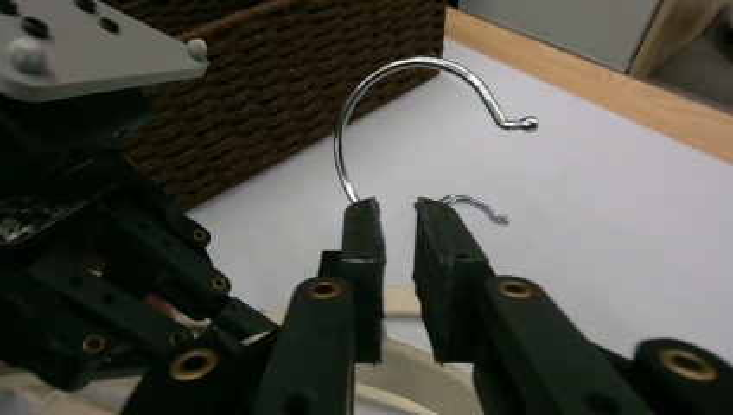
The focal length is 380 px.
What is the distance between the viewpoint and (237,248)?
0.273 m

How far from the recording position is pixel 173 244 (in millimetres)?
139

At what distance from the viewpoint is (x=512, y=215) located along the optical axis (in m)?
0.270

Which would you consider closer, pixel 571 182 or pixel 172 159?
pixel 172 159

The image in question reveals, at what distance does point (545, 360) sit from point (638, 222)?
262 mm

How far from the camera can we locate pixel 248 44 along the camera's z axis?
248 millimetres

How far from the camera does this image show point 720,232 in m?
0.245

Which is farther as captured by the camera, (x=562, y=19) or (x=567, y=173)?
(x=562, y=19)

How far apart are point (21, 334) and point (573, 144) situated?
347 mm

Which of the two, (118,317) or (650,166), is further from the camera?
(650,166)

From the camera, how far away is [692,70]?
1.311 meters

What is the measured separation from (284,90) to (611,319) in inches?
10.41

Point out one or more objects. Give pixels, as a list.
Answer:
- metal hook (422, 61)

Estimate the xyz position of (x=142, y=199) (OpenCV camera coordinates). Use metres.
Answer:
(-0.085, -0.003, 0.143)

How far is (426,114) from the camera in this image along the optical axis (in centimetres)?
35.2

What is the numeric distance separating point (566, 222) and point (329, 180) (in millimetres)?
179

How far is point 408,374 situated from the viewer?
183 mm

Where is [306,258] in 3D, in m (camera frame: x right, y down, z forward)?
(-0.041, 0.036, 0.262)
